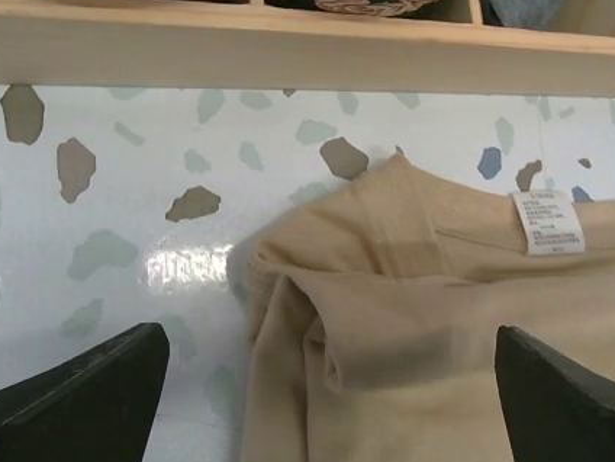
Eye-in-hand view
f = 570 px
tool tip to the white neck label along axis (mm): 98
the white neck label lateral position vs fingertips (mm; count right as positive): +94
